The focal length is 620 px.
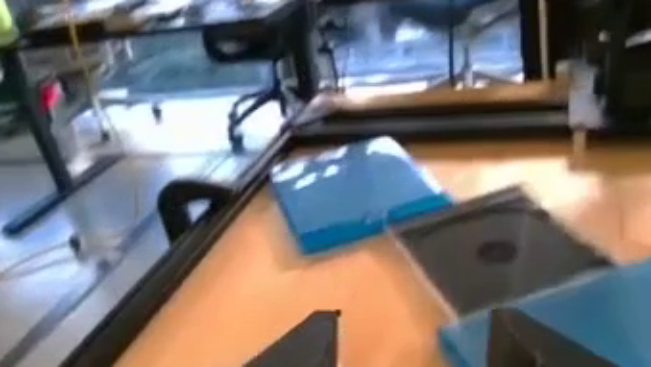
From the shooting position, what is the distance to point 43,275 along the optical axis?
2.436 m

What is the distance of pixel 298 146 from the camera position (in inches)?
28.66

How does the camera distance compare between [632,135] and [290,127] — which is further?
[290,127]

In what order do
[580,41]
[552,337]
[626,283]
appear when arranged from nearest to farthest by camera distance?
[552,337]
[626,283]
[580,41]

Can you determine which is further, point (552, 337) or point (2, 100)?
point (2, 100)

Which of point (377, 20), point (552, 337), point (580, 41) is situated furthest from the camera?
point (377, 20)

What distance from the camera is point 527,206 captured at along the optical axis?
20.48 inches

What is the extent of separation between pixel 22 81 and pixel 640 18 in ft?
9.684

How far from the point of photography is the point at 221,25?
6.430 ft

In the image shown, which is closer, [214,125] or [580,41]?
[580,41]

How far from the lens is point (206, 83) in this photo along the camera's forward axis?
147.93 inches

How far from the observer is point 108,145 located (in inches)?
142.24

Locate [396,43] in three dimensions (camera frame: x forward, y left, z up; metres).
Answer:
(3.279, -0.369, 0.721)

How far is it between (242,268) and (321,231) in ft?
0.236

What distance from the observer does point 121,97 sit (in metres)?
3.895

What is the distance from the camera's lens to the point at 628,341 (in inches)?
13.65

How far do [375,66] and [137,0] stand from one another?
54.20 inches

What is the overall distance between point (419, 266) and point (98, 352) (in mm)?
239

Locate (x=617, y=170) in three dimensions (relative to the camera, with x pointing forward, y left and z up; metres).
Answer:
(0.552, -0.262, 0.012)

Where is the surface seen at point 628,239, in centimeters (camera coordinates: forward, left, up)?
(45.5, -22.6, -4.2)

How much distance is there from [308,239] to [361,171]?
0.394 ft

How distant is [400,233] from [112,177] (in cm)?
293.1

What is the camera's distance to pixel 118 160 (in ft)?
11.166
